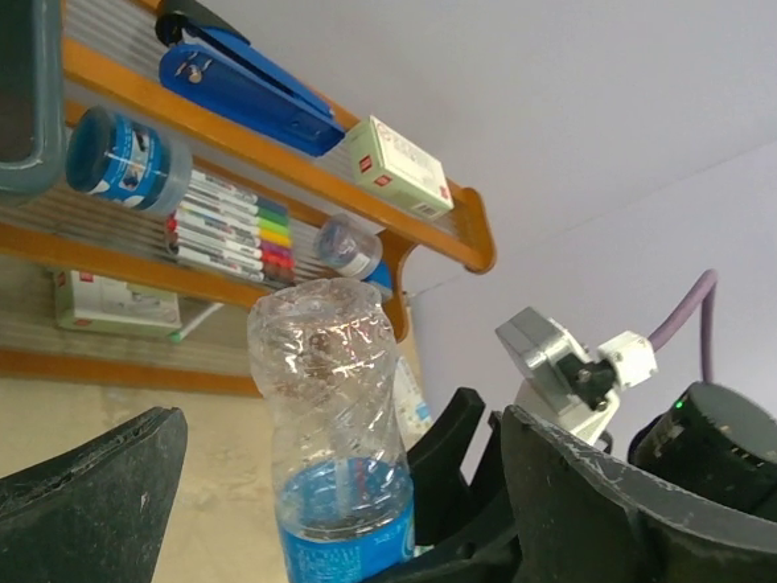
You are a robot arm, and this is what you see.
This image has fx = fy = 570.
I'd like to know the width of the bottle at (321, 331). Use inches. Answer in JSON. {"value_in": 2.1}
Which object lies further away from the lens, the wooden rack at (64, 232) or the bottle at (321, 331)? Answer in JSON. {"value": "wooden rack"}
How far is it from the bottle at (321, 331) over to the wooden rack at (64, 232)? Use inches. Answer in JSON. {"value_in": 12.1}
